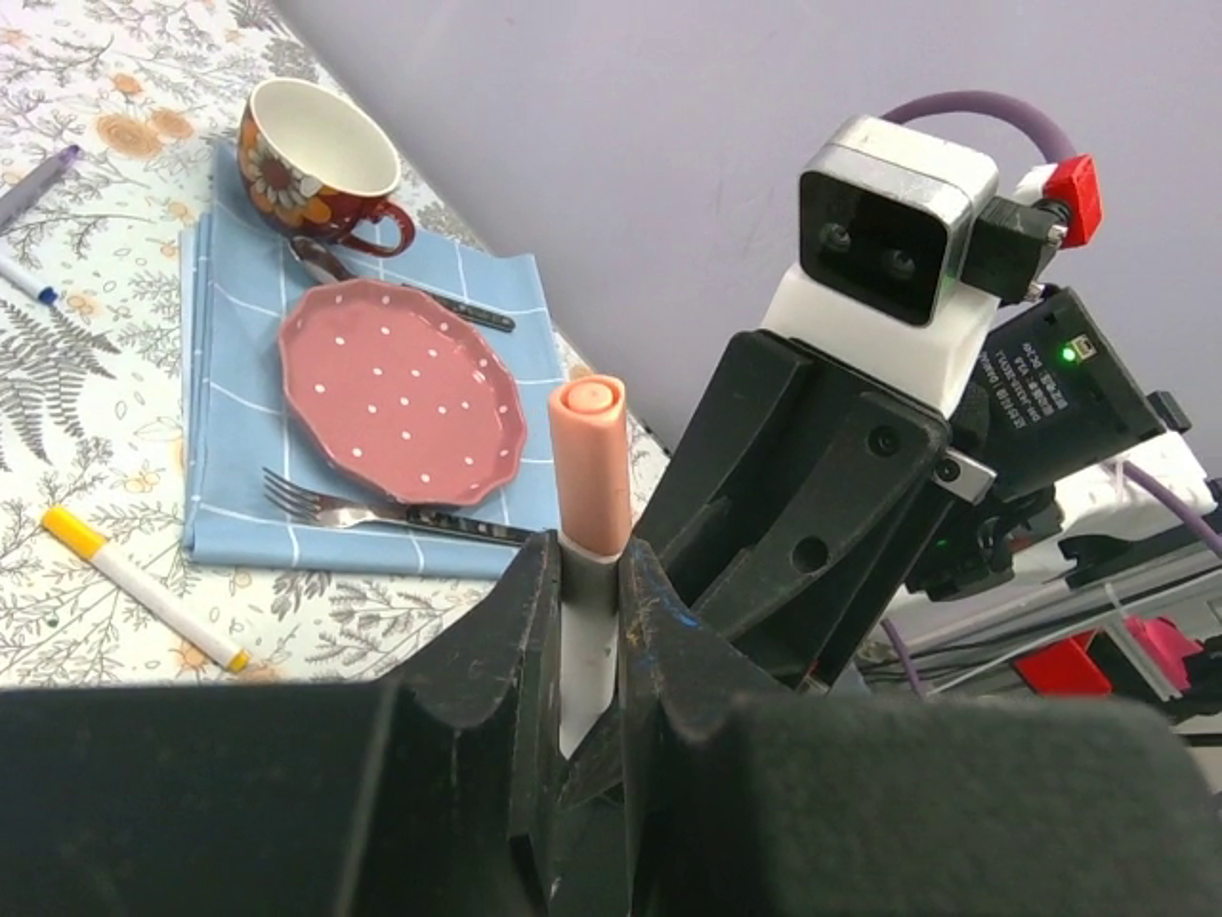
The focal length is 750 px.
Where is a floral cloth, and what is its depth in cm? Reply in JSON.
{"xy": [134, 81], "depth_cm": 55.5}
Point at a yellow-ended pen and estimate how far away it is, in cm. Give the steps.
Pixel: (62, 524)
Opposite edges: (48, 513), (244, 666)
Span in pixels = √((244 - 48)² + (666 - 513)²) = 249 px
Actual span ≈ 12.2 cm
Depth = focal length · actual span / span in pixels = 750 · 12.2 / 249 = 36.7 cm
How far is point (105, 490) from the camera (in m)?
0.400
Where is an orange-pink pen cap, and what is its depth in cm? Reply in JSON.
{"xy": [587, 409], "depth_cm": 11.7}
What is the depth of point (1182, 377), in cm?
57.7
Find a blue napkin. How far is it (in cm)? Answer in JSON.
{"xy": [243, 277], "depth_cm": 52.1}
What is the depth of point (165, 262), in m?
0.494
